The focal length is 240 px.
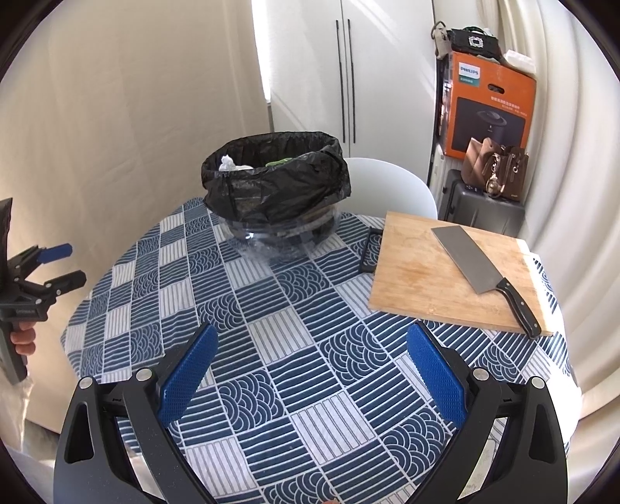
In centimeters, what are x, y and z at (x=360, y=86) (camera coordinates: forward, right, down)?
(106.0, 28.8, -95.4)

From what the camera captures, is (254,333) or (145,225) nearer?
(254,333)

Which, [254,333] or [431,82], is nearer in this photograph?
[254,333]

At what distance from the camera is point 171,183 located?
2.609 feet

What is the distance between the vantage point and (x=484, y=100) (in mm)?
649

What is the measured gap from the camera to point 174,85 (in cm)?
63.5

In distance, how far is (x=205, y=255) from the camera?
0.467 meters

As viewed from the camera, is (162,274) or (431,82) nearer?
(162,274)

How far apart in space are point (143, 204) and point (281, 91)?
3.518 ft

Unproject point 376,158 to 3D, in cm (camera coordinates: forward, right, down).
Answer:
(132.6, 41.1, -60.5)

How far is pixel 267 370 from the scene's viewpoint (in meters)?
0.283

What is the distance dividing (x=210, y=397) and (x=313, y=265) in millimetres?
274

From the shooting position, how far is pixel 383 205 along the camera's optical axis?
0.598 metres

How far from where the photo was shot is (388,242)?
423mm

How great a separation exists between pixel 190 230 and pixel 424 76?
4.346 feet

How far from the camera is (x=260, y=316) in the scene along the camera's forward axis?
0.349m

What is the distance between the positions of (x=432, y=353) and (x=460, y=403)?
2.8cm

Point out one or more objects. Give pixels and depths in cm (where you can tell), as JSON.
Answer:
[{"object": "orange box", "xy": [492, 109]}, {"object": "white chair", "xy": [391, 190], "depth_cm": 58.2}, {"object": "wooden cutting board", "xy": [446, 279], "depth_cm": 34.5}, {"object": "cleaver", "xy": [473, 260], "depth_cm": 36.2}]
